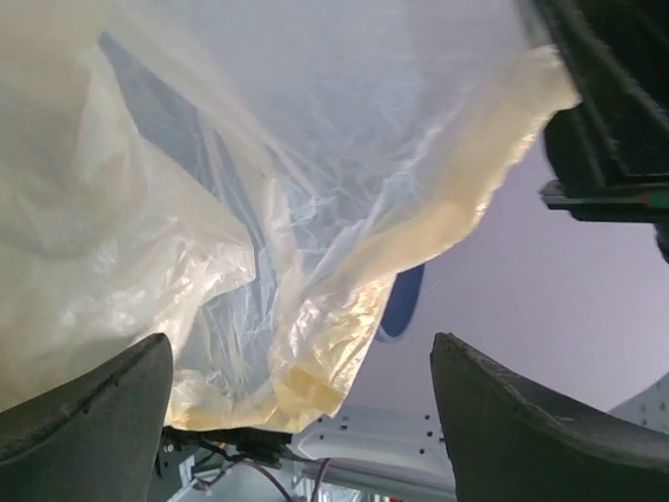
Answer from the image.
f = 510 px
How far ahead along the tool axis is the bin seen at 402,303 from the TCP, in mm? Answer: 233 mm
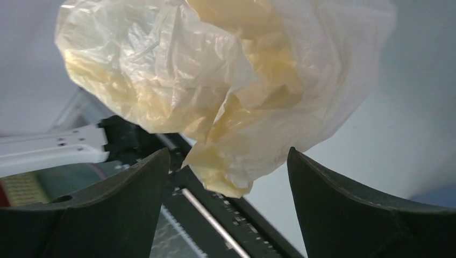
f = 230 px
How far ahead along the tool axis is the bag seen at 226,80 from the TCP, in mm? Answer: 29 mm
